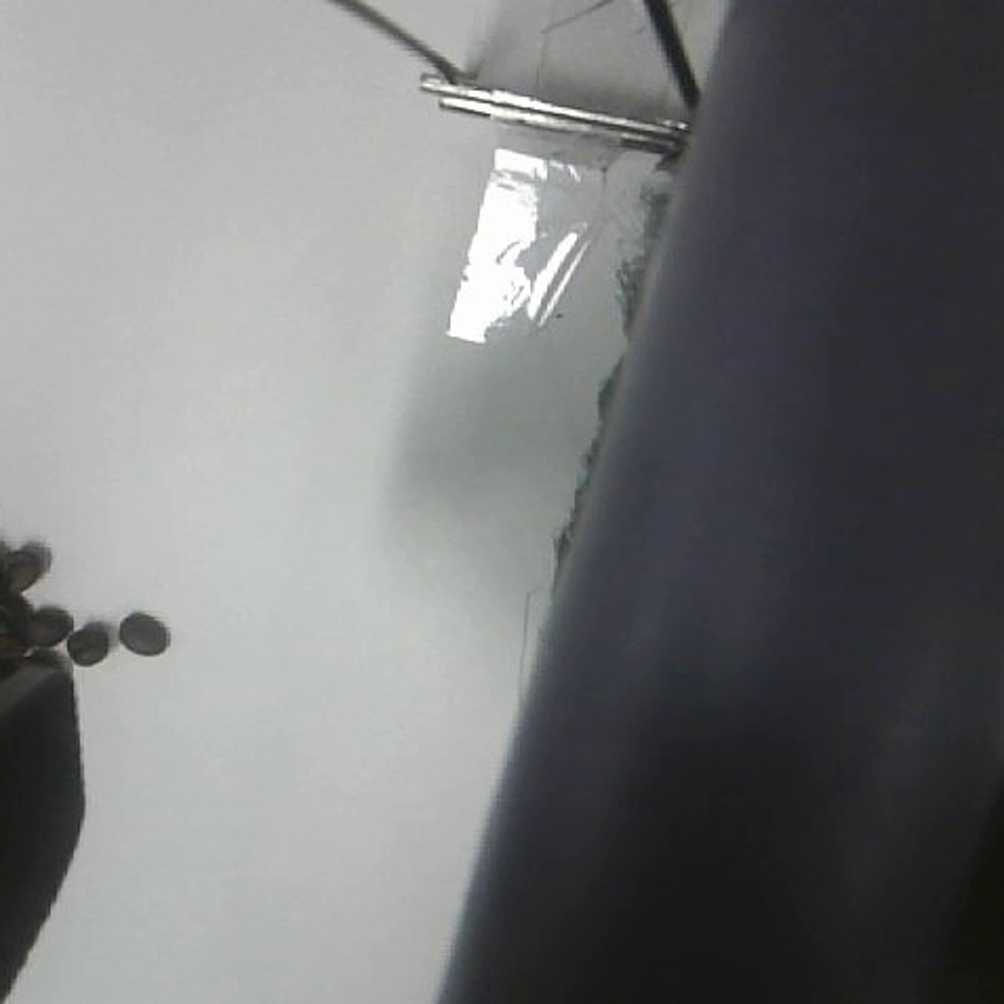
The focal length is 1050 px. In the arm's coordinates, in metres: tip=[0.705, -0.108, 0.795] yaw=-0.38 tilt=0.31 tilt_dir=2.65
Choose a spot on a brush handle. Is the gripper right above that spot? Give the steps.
Brush handle: at (794, 548)
Spot straight below the gripper: (564, 534)
Gap right in the picture ≈ 0.032 m
Gap up in the picture ≈ 0.042 m
Picture right, in the arm's axes = (cos(yaw), sin(yaw)) = (cos(-0.38), sin(-0.38)) = (0.929, -0.371)
Picture up, in the arm's axes = (-sin(yaw), cos(yaw)) = (0.371, 0.929)
Move = gap right × picture right + gap up × picture up = 0.032 × (0.929, -0.371) + 0.042 × (0.371, 0.929) = (0.045, 0.027) m
Goal = tip + move = (0.705, -0.108) + (0.045, 0.027) = (0.750, -0.081) m
Length of the move = √(0.045² + 0.027²) = 0.052 m
Lined up (within 0.02 m)? 0.052 ≥ 0.02, so no
